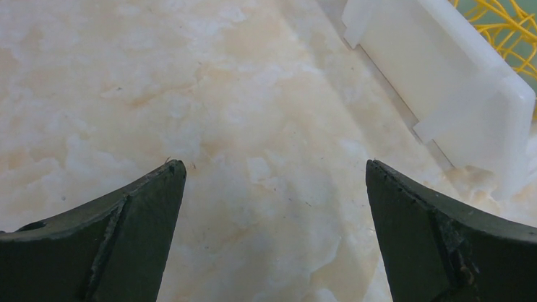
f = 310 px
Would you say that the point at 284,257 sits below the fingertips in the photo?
yes
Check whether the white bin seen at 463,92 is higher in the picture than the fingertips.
yes
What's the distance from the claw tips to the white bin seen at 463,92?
about 11.3 cm
